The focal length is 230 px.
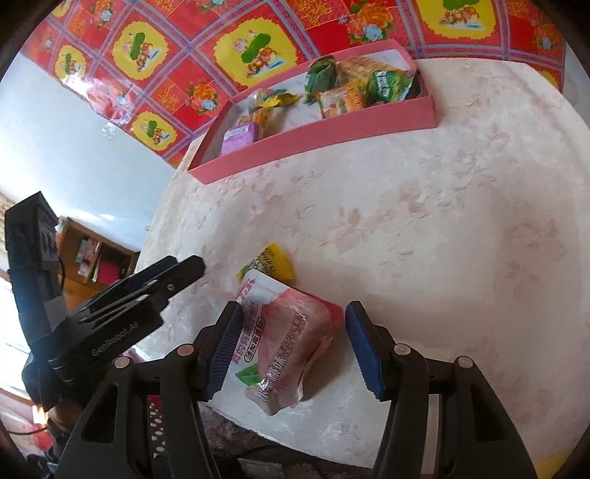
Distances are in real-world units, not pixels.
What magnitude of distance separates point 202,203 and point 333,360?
0.763 ft

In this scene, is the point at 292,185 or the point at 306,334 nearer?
the point at 306,334

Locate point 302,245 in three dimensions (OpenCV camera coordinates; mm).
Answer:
(5, -1, 164)

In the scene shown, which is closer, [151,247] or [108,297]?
[108,297]

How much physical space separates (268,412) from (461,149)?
0.711 ft

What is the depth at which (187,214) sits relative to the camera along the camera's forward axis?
27.5cm

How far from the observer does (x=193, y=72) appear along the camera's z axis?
10.22 inches

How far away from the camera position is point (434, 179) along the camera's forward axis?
13.0 cm

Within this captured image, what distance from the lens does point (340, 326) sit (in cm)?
12.7

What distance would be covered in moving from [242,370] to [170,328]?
0.468ft

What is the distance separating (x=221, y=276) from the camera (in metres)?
0.194

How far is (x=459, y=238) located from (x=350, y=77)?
215 millimetres

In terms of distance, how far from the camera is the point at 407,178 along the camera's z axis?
14.1 cm

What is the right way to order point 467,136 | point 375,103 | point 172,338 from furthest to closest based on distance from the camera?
point 172,338 → point 375,103 → point 467,136

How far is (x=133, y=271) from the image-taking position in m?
1.544

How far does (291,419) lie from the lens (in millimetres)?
114

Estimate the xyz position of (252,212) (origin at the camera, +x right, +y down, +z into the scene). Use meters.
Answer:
(-0.041, -0.032, 0.207)

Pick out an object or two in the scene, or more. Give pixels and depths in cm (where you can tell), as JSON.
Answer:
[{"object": "wooden shelf", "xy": [96, 254]}, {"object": "small yellow packet", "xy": [271, 260], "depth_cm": 15.4}, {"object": "pink-and-white snack packet", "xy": [288, 339], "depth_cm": 10.3}]
